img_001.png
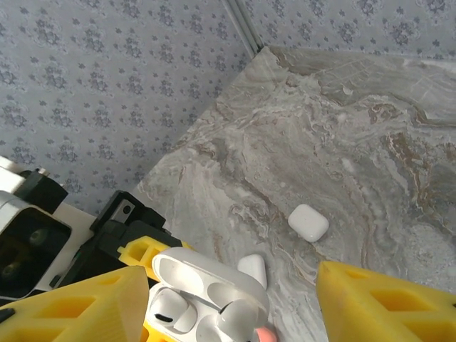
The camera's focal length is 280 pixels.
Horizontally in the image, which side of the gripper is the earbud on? left
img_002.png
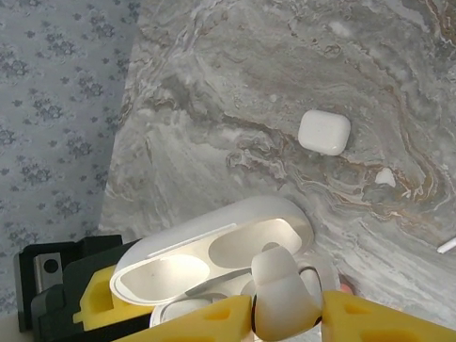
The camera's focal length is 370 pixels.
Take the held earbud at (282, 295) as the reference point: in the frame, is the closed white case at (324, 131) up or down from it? up
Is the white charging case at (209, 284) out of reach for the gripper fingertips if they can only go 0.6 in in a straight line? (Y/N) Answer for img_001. Y
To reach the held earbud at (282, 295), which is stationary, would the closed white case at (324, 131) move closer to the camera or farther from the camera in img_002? closer
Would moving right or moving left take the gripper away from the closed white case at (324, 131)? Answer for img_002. left
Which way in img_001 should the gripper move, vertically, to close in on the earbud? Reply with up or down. down
